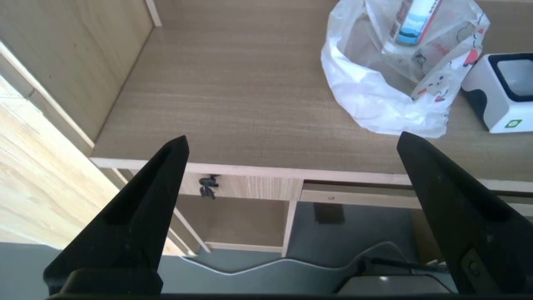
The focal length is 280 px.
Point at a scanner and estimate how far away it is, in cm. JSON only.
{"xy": [504, 95], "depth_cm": 39.0}
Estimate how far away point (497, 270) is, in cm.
7.4
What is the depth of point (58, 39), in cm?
32.9
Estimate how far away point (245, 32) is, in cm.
55.4
